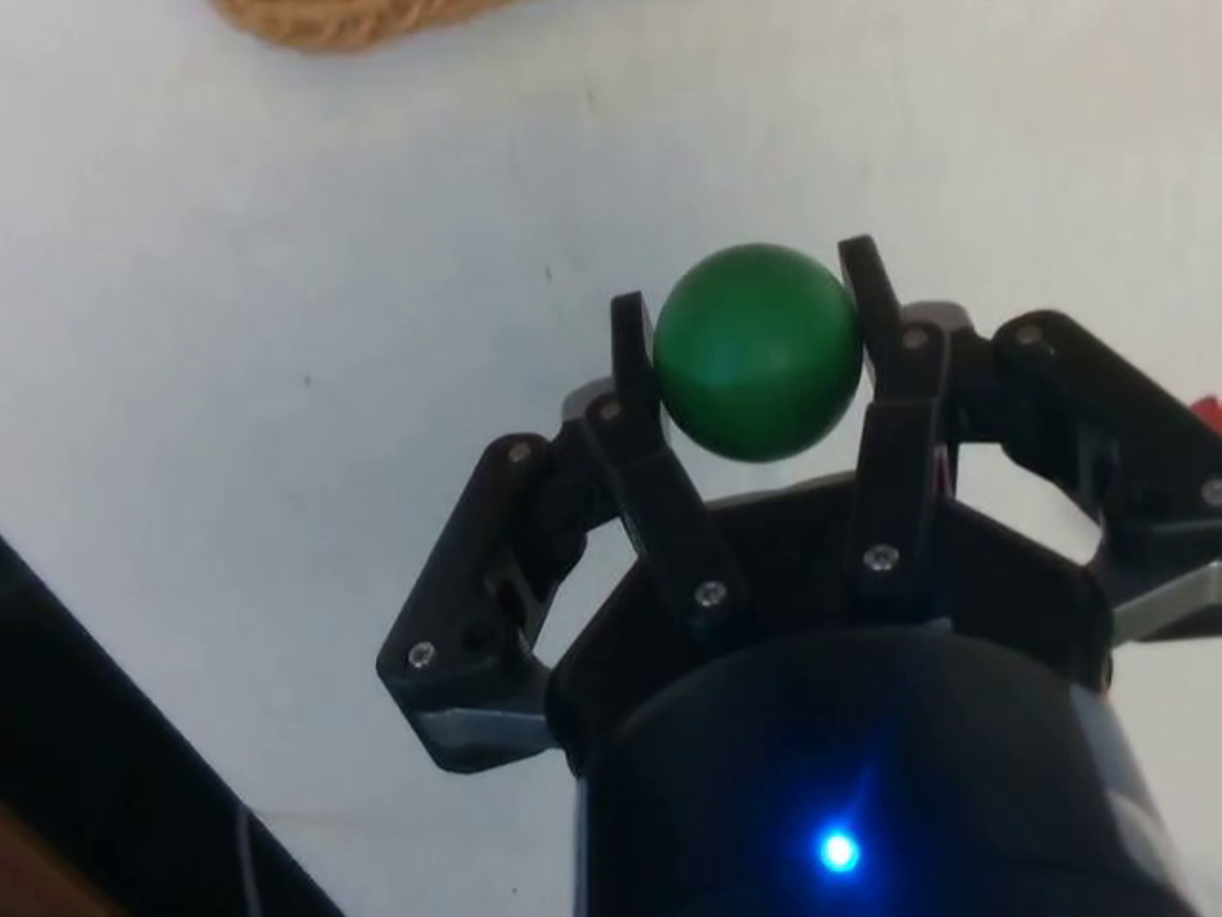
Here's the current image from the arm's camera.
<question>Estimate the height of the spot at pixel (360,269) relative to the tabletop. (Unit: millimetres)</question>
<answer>0 mm</answer>
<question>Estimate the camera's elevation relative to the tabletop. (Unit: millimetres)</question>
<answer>372 mm</answer>
